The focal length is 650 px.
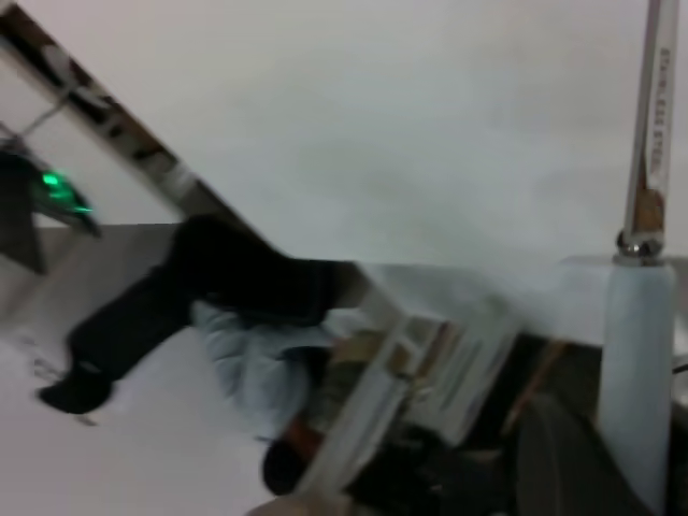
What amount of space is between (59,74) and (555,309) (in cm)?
90.5

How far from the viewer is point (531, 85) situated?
1.240 feet

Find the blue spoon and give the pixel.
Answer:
(645, 323)

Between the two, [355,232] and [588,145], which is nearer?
[588,145]

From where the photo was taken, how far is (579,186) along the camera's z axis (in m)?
0.427

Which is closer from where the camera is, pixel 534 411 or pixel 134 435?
pixel 534 411

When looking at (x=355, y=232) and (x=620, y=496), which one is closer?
(x=620, y=496)

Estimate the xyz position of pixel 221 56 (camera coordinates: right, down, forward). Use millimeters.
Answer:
(-94, -166, 525)

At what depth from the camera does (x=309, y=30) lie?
441mm

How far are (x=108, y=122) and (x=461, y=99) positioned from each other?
34.89 inches

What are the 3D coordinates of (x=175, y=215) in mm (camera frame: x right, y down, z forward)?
(-307, -90, 1224)

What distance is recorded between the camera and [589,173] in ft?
1.355

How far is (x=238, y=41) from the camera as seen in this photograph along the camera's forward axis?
49.6 cm

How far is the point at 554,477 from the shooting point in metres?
0.094

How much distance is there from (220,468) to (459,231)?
8.186ft

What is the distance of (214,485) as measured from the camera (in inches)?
108.78

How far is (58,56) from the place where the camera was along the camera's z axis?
106.8 cm

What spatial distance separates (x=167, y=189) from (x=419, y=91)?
84.7cm
